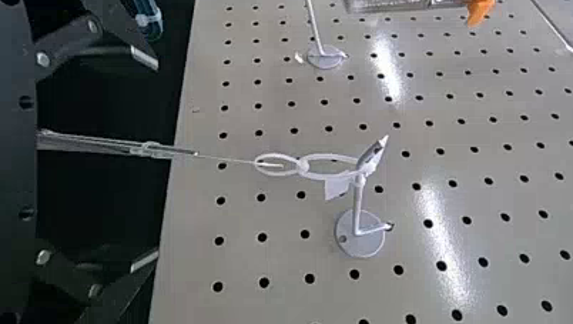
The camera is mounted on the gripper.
depth to point x=253, y=281 ... 0.197 m
point x=305, y=92 / point x=310, y=129 distance ... 0.041 m
point x=310, y=129 depth value ... 0.257 m
camera-to-point x=204, y=132 distance ... 0.256 m
farther of point x=254, y=157 and point x=498, y=33 ... Point x=498, y=33
